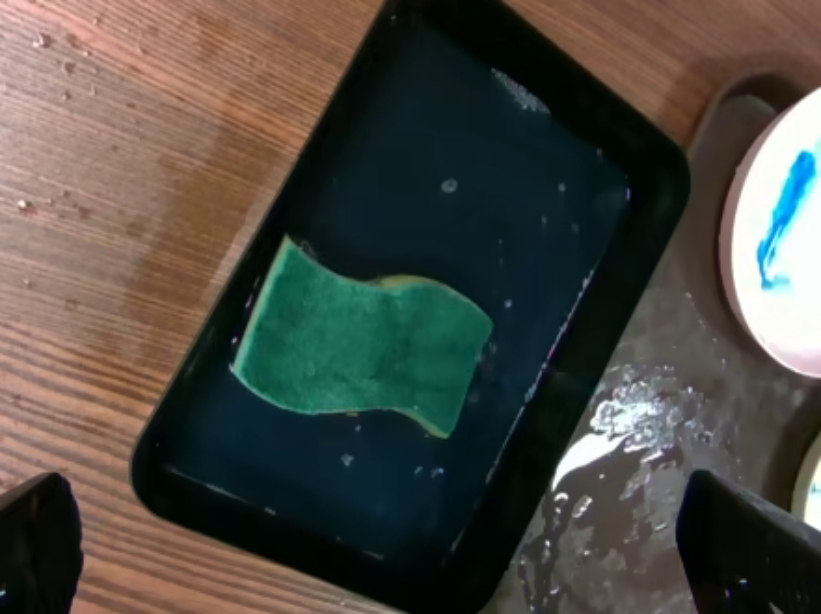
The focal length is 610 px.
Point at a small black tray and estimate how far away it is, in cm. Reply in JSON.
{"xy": [486, 179], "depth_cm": 31.9}
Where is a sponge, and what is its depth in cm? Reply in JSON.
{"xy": [354, 347], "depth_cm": 27.2}
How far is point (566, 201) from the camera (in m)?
0.334
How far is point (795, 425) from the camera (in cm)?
39.9
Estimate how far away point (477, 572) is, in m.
0.325
